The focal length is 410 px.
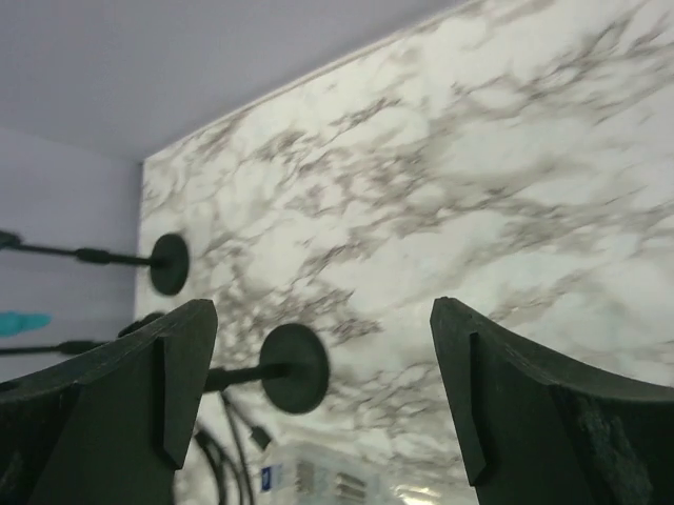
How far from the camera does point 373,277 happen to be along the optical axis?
455 millimetres

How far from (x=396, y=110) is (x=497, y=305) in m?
0.238

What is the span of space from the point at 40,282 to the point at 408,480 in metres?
0.681

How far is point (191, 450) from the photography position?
623mm

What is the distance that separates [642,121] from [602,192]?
0.060 metres

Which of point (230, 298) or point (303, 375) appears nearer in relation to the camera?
point (303, 375)

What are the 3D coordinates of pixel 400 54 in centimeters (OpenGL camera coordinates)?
(6.9, 22.8, -46.6)

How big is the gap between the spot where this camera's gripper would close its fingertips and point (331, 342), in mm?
342

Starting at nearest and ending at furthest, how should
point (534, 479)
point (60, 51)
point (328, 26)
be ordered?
1. point (534, 479)
2. point (328, 26)
3. point (60, 51)

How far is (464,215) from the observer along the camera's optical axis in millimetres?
399

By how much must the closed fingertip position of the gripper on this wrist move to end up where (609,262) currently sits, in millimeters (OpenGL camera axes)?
(217, 14, -172)

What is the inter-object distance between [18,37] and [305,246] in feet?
1.385

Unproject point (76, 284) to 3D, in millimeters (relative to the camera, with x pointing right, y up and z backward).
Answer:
(-482, -55, -749)

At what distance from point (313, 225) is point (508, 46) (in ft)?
0.928

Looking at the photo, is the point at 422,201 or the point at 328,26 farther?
the point at 328,26

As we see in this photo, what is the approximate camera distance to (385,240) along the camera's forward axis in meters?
0.450

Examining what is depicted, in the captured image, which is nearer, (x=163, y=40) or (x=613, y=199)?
(x=613, y=199)

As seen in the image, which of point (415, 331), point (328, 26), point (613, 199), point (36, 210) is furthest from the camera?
point (36, 210)

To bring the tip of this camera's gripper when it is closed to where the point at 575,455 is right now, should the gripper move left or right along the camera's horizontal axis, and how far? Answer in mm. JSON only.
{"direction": "right", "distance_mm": 42}

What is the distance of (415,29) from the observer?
0.456 meters

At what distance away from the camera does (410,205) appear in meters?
0.436

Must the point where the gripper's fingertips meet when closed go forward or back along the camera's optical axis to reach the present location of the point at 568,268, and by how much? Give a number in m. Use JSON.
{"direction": "forward", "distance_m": 0.189}

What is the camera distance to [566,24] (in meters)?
0.360

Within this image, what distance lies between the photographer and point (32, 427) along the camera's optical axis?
0.198 feet

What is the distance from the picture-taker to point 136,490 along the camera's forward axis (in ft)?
0.299

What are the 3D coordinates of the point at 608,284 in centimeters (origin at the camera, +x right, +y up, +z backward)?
(21.0, -2.3, -32.0)

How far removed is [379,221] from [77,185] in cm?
62.9
